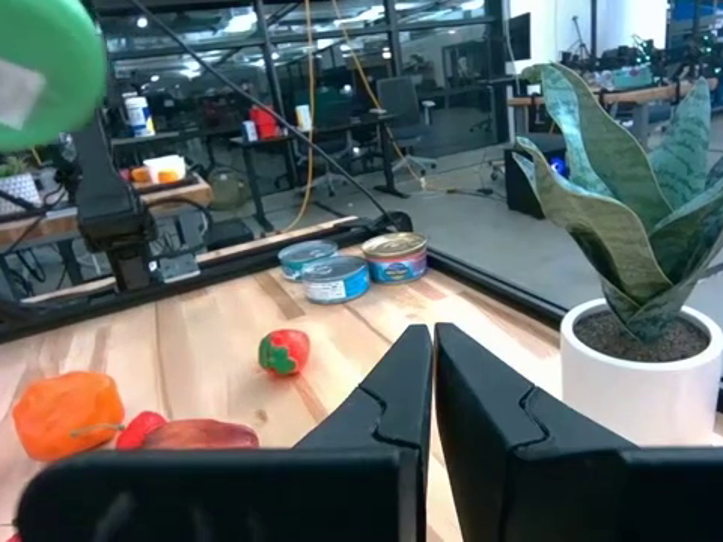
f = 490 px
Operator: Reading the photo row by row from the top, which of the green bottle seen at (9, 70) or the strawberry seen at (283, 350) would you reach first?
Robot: the green bottle
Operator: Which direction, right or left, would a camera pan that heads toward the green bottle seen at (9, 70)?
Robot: left
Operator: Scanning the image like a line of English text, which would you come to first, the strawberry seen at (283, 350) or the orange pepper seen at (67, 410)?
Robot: the orange pepper
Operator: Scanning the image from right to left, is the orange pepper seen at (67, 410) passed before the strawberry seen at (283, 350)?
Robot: no
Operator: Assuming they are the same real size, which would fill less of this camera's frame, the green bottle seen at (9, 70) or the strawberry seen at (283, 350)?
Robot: the strawberry
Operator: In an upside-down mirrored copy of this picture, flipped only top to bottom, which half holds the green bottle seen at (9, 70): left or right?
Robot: left
